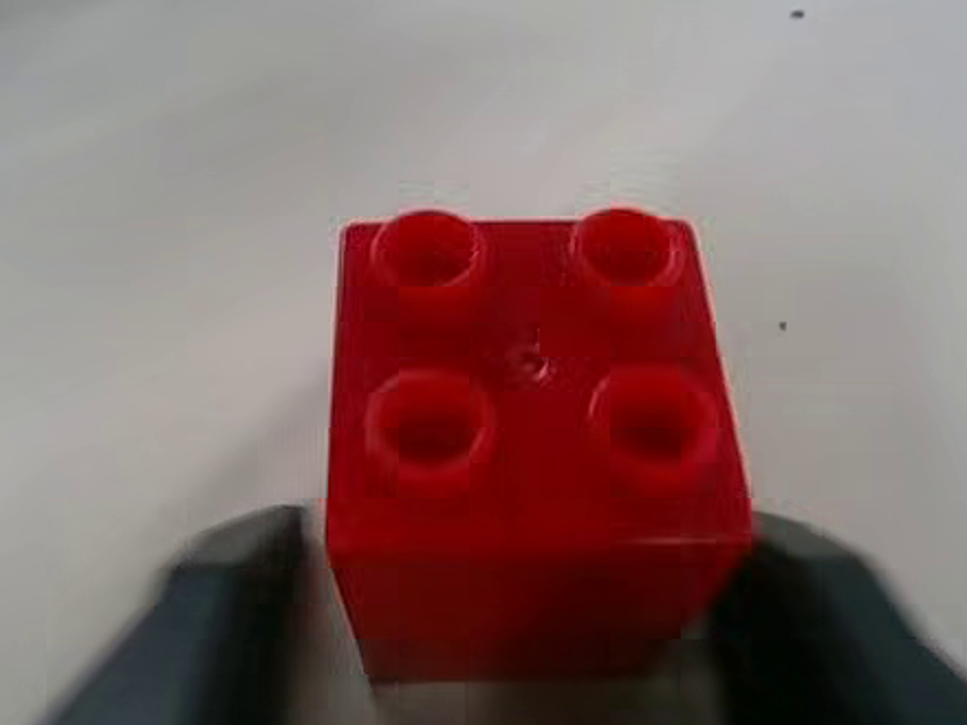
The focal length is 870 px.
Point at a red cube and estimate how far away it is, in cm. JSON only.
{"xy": [540, 512], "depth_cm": 7.1}
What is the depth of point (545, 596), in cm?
7.9
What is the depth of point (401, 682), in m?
0.10
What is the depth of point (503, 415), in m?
0.07
